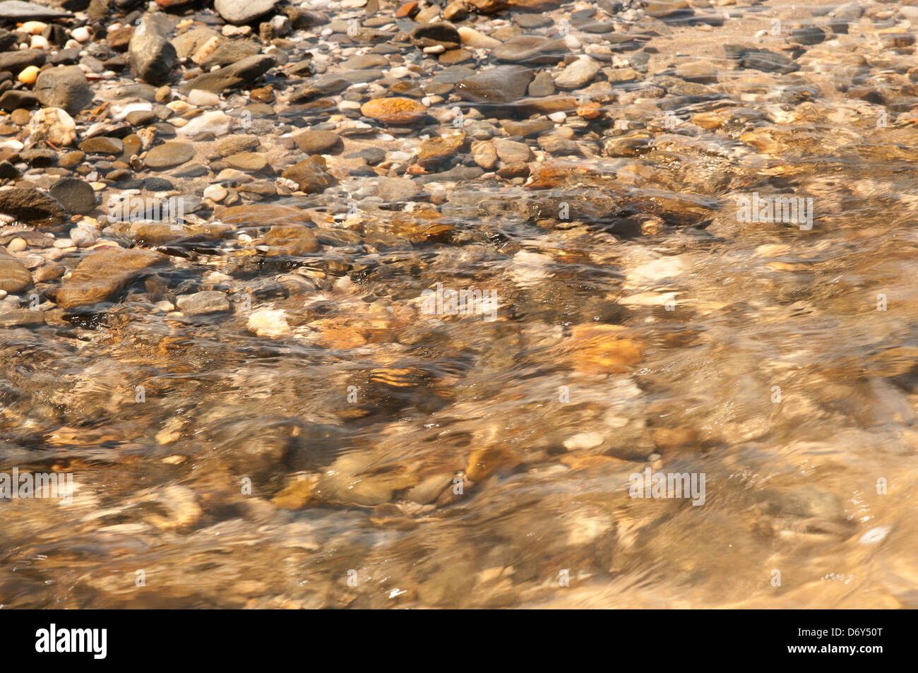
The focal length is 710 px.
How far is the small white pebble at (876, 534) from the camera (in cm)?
212.1
